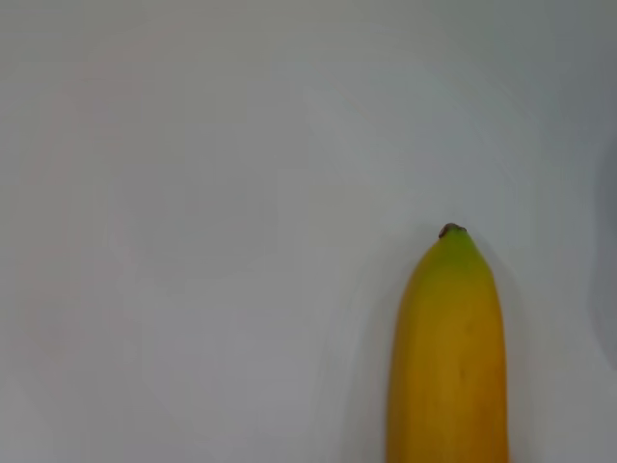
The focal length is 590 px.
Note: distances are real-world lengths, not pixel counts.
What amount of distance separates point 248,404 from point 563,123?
0.589ft

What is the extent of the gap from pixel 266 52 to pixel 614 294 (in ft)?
0.577

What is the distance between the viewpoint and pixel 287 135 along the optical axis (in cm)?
24.5

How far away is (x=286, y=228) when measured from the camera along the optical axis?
23.1cm

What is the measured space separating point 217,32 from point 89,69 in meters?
0.059

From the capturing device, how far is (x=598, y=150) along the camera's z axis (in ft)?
0.843

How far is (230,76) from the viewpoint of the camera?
0.840 feet

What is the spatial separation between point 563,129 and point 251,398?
0.175m

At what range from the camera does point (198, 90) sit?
0.255 m

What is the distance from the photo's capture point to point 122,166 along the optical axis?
24.5 centimetres

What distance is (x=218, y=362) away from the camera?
0.706 feet

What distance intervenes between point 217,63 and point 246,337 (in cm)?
12.2

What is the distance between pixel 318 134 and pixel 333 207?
0.110ft

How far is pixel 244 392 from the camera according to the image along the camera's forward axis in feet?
0.693

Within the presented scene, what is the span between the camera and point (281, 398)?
21.0cm

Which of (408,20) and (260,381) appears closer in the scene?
(260,381)

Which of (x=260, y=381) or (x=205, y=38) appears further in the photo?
(x=205, y=38)

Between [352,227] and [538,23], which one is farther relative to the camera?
[538,23]

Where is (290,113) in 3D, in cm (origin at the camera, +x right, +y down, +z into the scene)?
(-0.5, -5.1, 24.8)

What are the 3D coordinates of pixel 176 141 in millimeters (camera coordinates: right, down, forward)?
(-52, -39, 247)

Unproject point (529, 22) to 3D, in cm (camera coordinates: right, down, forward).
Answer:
(10.6, -9.9, 27.6)
